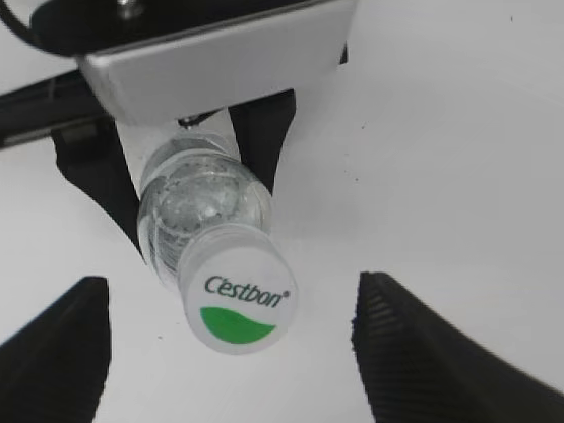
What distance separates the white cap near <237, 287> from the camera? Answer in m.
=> 0.13 meters
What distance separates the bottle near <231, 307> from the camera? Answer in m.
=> 0.13 meters
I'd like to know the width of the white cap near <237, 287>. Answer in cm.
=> 3 centimeters
